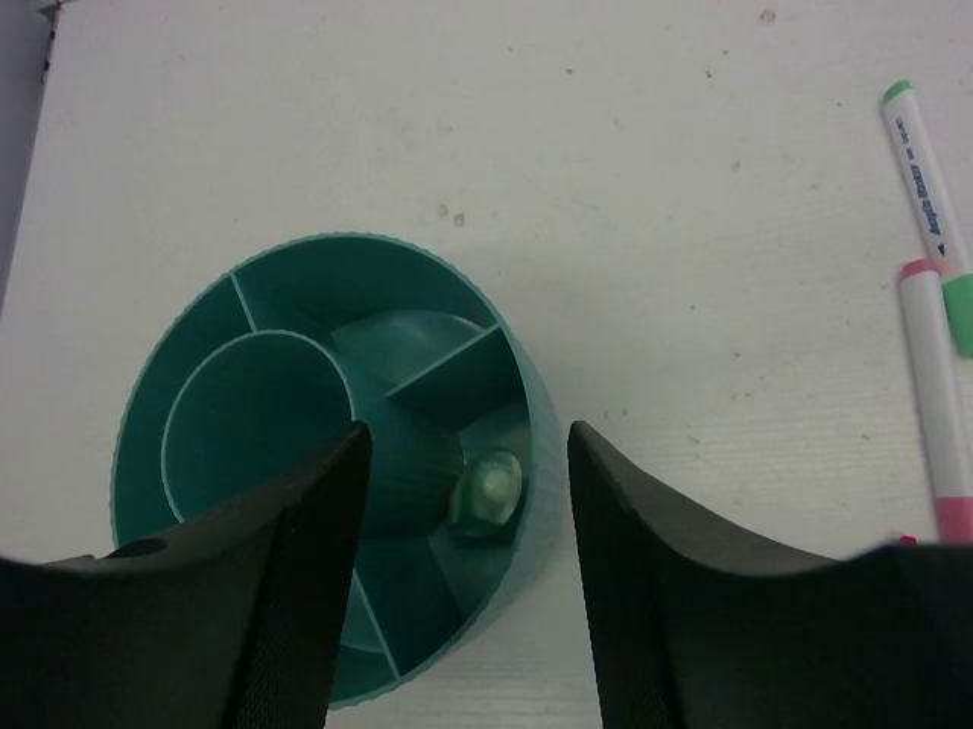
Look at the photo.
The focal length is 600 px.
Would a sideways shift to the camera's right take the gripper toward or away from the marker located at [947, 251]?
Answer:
toward
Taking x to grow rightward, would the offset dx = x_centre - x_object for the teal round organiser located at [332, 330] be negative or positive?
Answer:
positive
